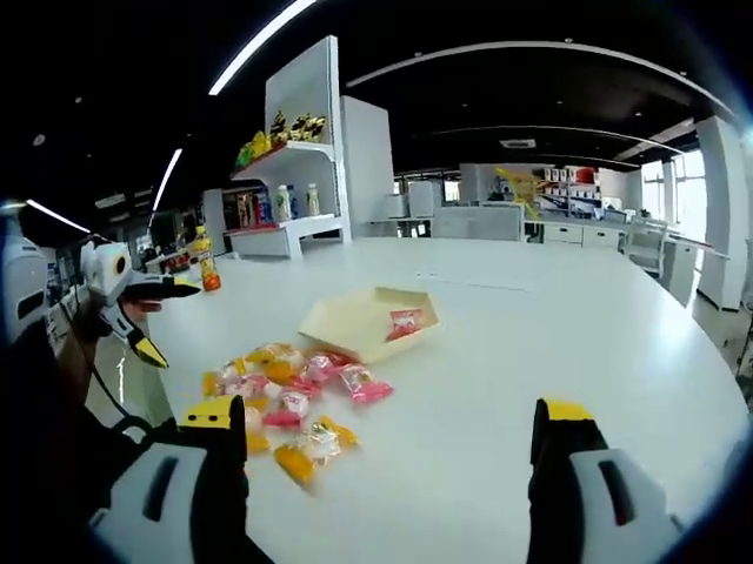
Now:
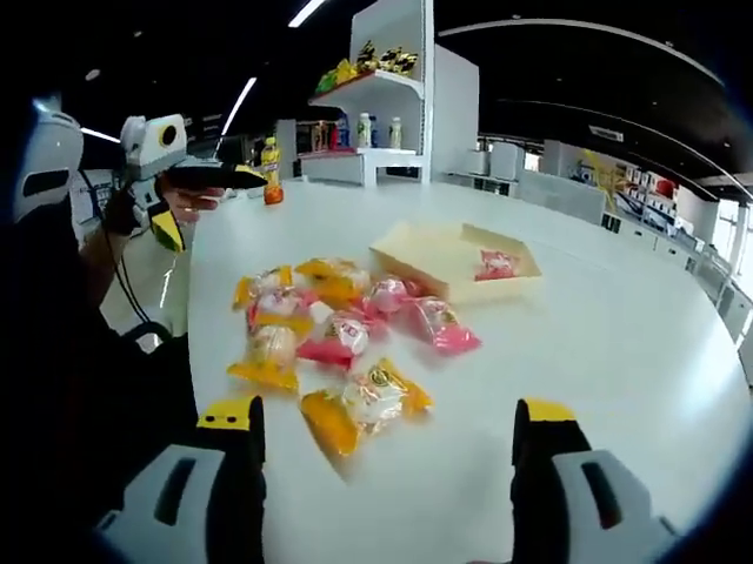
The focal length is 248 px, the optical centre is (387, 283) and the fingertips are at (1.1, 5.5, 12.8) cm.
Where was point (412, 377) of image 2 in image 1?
[344, 424]
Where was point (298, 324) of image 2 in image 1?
[258, 403]
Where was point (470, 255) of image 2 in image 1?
[383, 316]
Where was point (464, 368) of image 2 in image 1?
[383, 411]
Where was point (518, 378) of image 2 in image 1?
[426, 411]
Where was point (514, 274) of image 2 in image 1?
[417, 327]
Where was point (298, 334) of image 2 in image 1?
[260, 409]
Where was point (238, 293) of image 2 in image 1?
[205, 385]
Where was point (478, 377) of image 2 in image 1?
[393, 416]
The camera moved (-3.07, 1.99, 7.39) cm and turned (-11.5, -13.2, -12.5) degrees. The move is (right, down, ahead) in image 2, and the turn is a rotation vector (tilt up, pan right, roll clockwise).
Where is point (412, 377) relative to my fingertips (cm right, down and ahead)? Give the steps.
Match in image 1: (344, 424)
Lens distortion: too large to triangulate
Depth by eye ≈ 16.1 cm
Right of the camera ≈ 1.7 cm
Down from the camera ≈ 6.5 cm
Offset = (right, down, depth) − fingertips = (1.7, 6.5, 16.1) − (1.1, 5.5, 12.8) = (0.6, 1.0, 3.3) cm
Between the fingers? no
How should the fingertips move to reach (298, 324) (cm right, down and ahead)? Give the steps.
Match in image 1: (258, 403)
Lens distortion: too large to triangulate
Depth by eye ≈ 18.7 cm
Right of the camera ≈ -7.1 cm
Down from the camera ≈ 3.3 cm
Offset = (right, down, depth) − fingertips = (-7.1, 3.3, 18.7) − (1.1, 5.5, 12.8) = (-8.2, -2.2, 5.9) cm
Between the fingers? no
